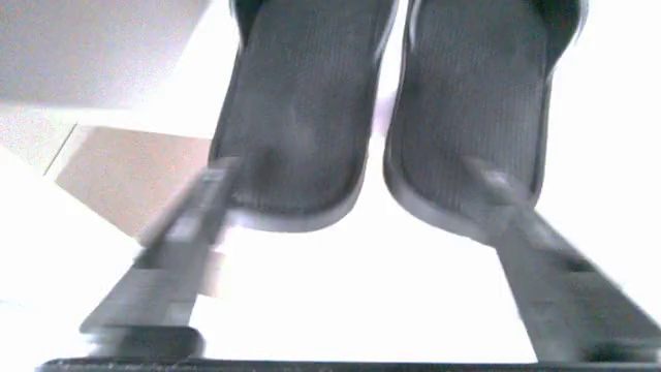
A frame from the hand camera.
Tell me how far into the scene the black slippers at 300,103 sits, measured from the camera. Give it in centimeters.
About 17.8 cm
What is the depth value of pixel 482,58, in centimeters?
About 18.2 cm
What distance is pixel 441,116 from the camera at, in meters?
About 0.173 m
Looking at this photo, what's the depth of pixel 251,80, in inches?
About 7.1 in
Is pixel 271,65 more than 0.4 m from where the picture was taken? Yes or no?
No
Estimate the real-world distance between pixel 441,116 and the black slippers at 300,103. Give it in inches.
About 2.9 in
